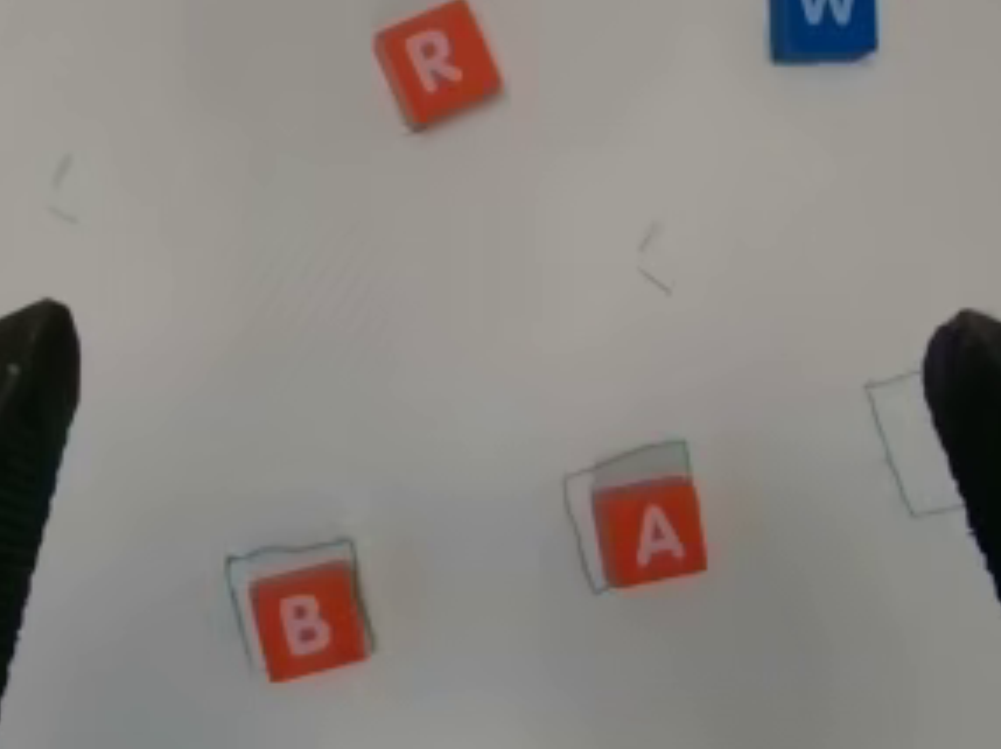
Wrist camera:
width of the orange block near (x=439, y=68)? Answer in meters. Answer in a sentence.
A grasp on the orange block near (x=439, y=68) requires a jaw opening of about 0.031 m.
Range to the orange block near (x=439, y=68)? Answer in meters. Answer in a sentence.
In this image, the depth of the orange block near (x=439, y=68) is roughly 0.341 m.
